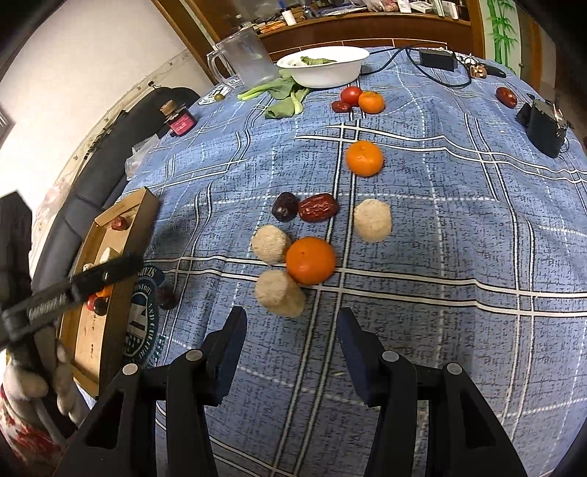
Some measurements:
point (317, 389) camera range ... 125 mm
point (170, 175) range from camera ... 339 mm
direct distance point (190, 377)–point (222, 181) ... 207 mm
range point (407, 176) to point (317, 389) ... 181 mm
